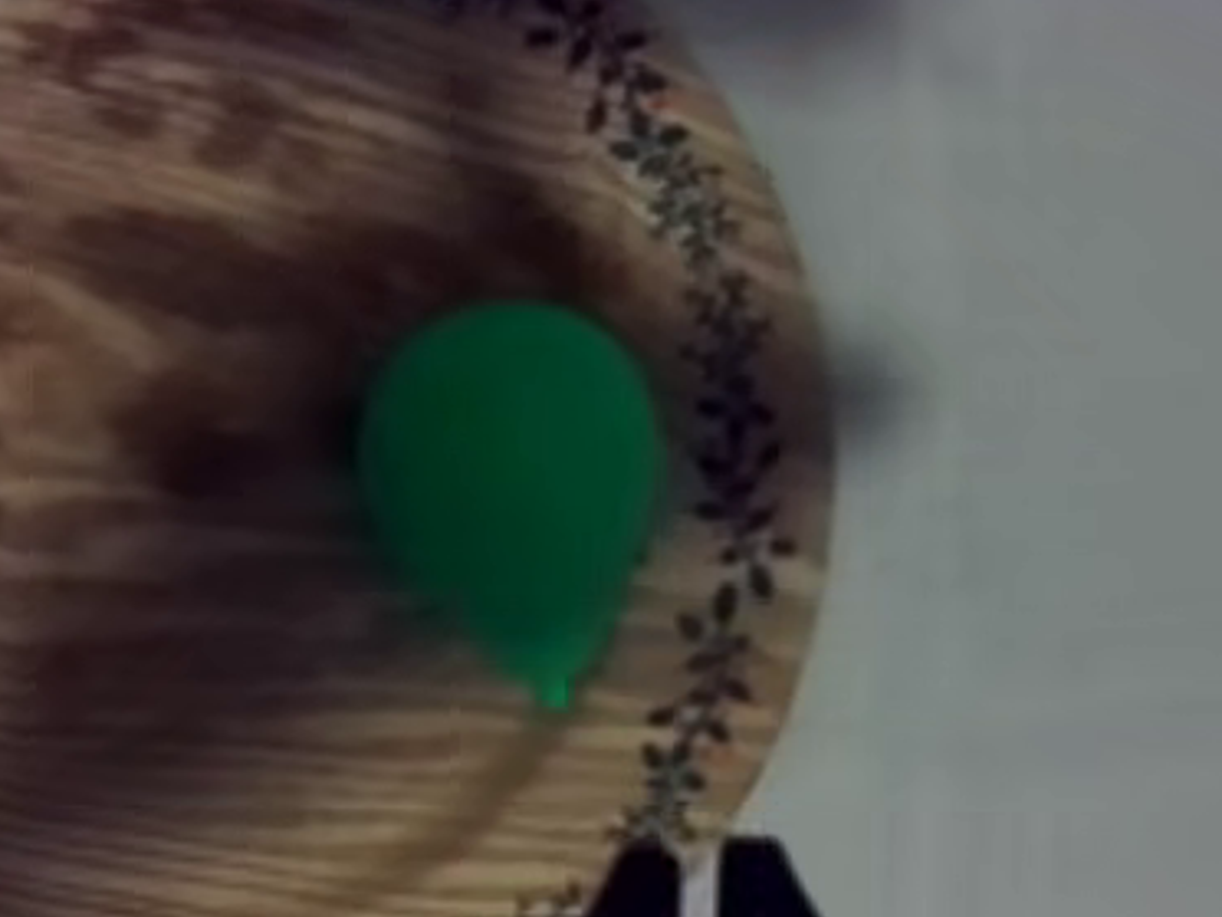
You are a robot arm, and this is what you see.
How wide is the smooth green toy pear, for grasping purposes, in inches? 2.4 inches
